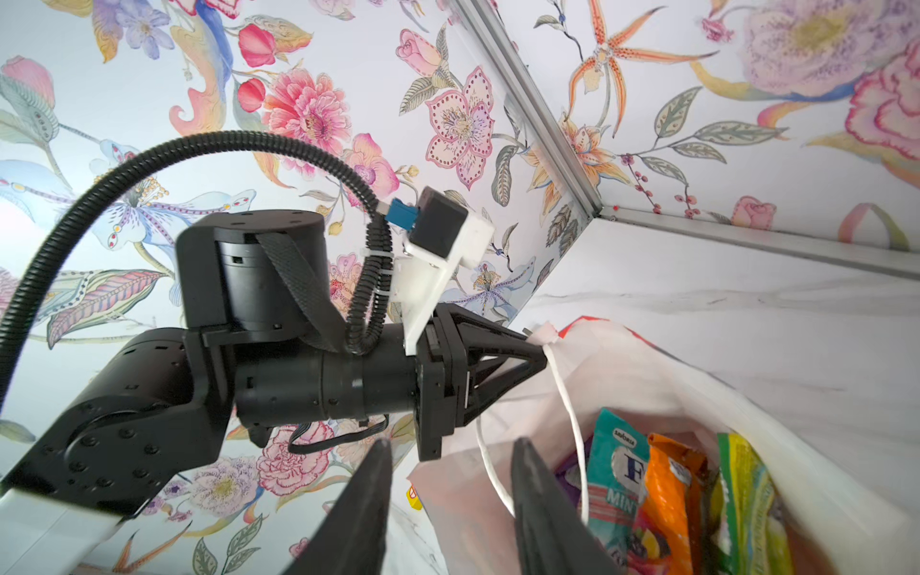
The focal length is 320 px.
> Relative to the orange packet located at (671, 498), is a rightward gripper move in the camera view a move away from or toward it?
Toward
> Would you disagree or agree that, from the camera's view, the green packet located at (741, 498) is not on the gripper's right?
Disagree
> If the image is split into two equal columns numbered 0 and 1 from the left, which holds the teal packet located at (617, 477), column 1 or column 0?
Column 1
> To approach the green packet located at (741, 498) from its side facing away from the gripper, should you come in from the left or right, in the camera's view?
Right
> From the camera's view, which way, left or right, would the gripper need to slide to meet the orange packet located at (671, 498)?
Right
